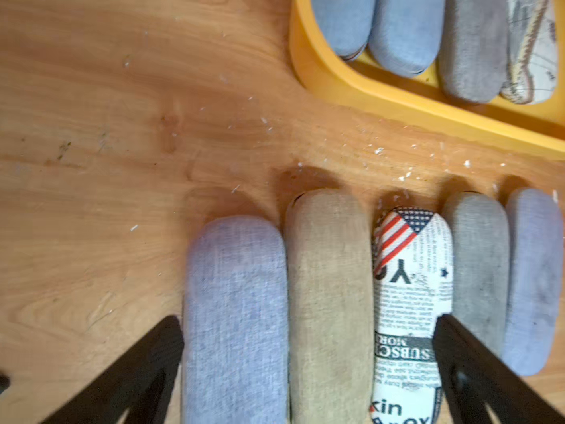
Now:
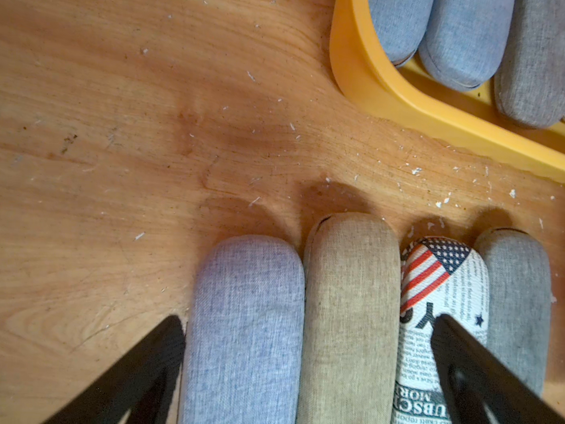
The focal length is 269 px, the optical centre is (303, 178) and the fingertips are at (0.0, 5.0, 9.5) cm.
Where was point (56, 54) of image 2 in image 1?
[46, 72]
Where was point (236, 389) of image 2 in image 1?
[231, 348]
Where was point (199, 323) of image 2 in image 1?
[194, 291]
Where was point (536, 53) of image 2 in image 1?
[469, 39]
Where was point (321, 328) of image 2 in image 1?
[303, 289]
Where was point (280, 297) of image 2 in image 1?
[264, 264]
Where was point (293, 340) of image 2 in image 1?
[279, 303]
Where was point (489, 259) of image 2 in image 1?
[455, 214]
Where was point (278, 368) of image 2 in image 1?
[268, 328]
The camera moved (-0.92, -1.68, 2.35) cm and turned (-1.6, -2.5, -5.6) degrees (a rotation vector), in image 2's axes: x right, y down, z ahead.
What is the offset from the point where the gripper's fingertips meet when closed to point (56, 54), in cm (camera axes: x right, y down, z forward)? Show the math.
Match in image 1: (46, 72)
Lens distortion: small
Corrected for the turn = (46, 72) rotated by (1.6, 2.5, 5.6) degrees = (76, 44)
Disparity in x = 76 - 56 = 20 px
Pixels from centre = 76 - 303 = -227 px
Depth = (focal length × move right - pixels from centre × move ahead) / disparity = (269 × (-0.92) - (-227) × 2.35) / 20 = (-247.48 - (-533.45)) / 20 = 285.97 / 20 = 14.3 cm
Right of the camera ≈ -13.3 cm
Down from the camera ≈ -6.2 cm
Offset = (right, down, depth) - fingertips = (-13.3, -6.2, 14.3) - (0.0, 5.0, 9.5) = (-13.3, -11.2, 4.8) cm
Would closing now pinch that exact spot? no
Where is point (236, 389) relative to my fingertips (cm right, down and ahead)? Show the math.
Match in image 1: (231, 348)
Lens distortion: small
Corrected for the turn = (231, 348) rotated by (1.6, 2.5, 5.6) degrees = (229, 329)
Disparity in y = 329 - 389 = -60 px
Pixels from centre = 329 - 178 = 151 px
Depth = (focal length × move down - pixels from centre × move ahead) / disparity = (269 × (-1.68) - 151 × 2.35) / (-60) = (-451.92 - 354.85) / (-60) = -806.77 / (-60) = 13.4 cm
Right of the camera ≈ -3.4 cm
Down from the camera ≈ 9.9 cm
Offset = (right, down, depth) - fingertips = (-3.4, 9.9, 13.4) - (0.0, 5.0, 9.5) = (-3.4, 4.9, 3.9) cm
Would closing now pinch that exact spot? no
